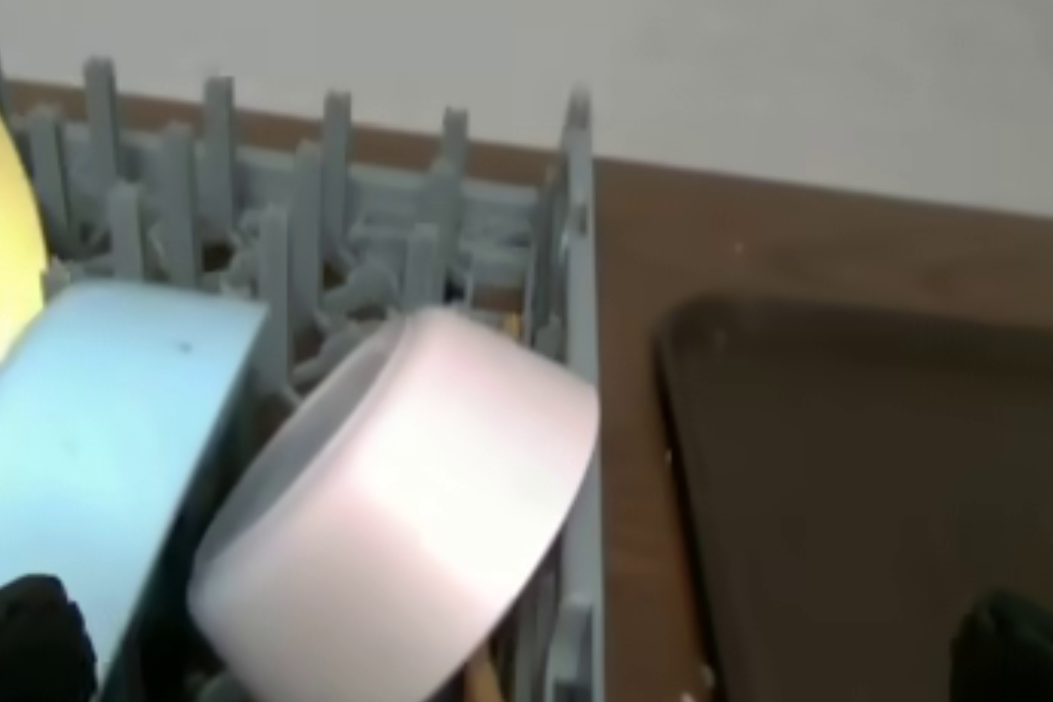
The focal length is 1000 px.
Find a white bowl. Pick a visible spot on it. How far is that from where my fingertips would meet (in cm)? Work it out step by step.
Where the fingertips would meet: at (510, 636), depth: about 9.5 cm
White bowl: at (386, 523), depth: about 20.7 cm
Forward = object depth - fingertip depth = 20.7 - 9.5 = 11.2 cm
Right of the fingertips: about -2.7 cm
Down from the fingertips: about 1.6 cm
Total distance = sqrt(forward^2 + right^2 + down^2) = sqrt(11.2^2 + (-2.7)^2 + 1.6^2) = 11.6 cm
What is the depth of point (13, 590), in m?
0.088
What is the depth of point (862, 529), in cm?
38.6
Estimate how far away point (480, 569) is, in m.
0.206
